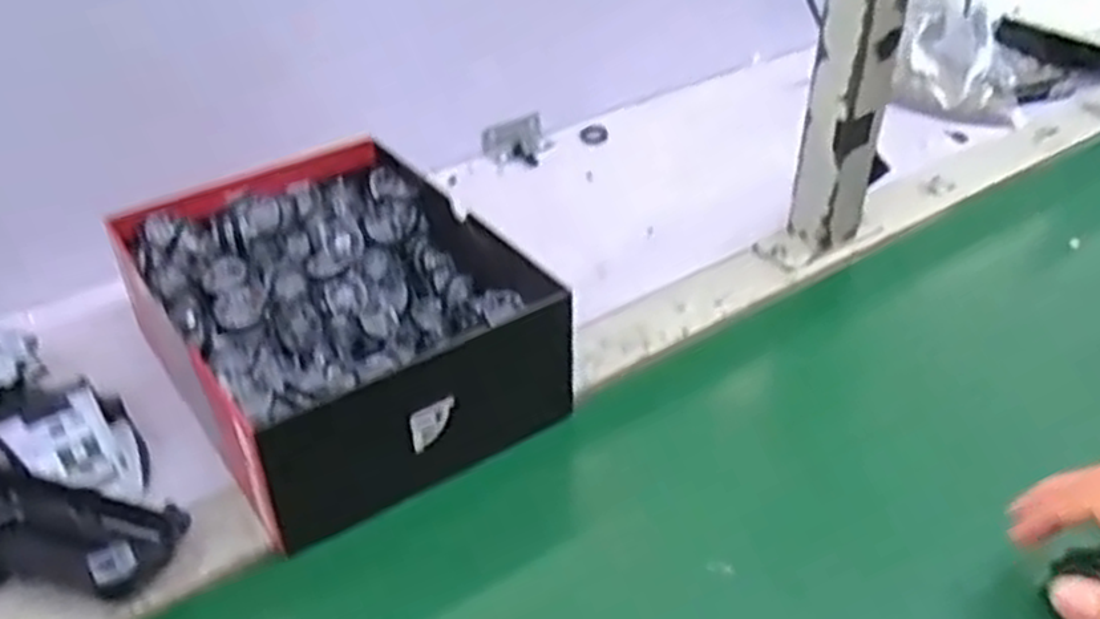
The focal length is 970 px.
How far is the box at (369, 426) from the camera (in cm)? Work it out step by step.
Endpoints: (224, 465), (570, 293)
Physical size ≈ 23.7 cm
Apparent size = √((570 - 224)² + (465 - 293)²) = 386 px
Distance = focal length · physical size / apparent size = 970 · 23.7 / 386 = 59.6 cm
